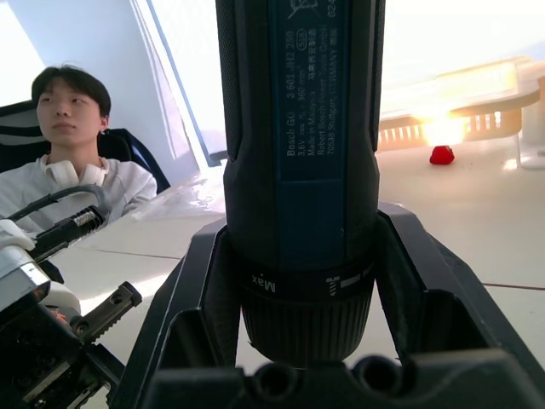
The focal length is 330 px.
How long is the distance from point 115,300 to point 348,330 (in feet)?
0.444

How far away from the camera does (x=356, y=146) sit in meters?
0.066

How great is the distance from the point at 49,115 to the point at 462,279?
3.352 ft

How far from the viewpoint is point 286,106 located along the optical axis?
63 millimetres

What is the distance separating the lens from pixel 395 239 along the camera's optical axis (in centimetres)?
7.1

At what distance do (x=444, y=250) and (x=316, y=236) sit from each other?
1.04 inches

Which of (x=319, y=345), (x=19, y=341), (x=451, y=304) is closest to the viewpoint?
(x=451, y=304)

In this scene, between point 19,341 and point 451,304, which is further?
point 19,341

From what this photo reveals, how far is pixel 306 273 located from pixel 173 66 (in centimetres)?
115.7

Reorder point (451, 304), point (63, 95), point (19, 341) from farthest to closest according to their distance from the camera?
point (63, 95) > point (19, 341) > point (451, 304)

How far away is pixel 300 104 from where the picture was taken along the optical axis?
6.3 centimetres

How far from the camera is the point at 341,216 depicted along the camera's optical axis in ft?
0.229

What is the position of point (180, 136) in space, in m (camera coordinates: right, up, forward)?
(-0.336, 0.238, 1.188)

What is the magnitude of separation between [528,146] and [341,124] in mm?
446

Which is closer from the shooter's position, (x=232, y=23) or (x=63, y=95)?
(x=232, y=23)

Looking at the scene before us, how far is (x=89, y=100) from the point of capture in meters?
0.873

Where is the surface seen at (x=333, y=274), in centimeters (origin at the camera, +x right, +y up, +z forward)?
(1.3, -1.6, 7.4)

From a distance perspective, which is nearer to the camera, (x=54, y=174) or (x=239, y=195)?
(x=239, y=195)

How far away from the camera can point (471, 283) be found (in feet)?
0.208

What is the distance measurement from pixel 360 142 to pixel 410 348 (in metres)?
0.042

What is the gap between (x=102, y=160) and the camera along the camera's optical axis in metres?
0.982

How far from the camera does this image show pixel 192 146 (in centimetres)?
118.2

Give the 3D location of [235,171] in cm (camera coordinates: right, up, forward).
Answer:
(-0.8, 0.7, 7.2)
